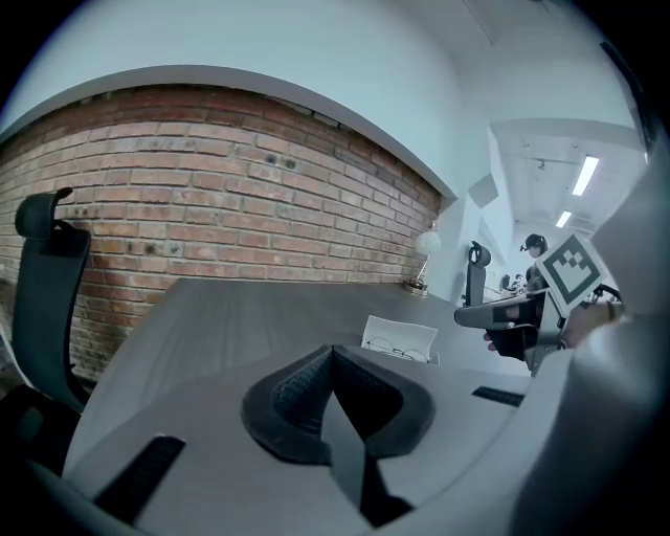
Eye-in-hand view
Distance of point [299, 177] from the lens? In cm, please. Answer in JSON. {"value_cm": 52.6}
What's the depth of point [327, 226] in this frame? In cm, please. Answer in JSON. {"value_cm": 63.3}
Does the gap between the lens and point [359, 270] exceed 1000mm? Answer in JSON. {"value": false}
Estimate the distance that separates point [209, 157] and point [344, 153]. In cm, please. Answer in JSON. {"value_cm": 50.7}
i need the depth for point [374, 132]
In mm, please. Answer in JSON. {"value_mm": 497}
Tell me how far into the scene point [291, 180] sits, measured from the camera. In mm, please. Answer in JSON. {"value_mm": 517}
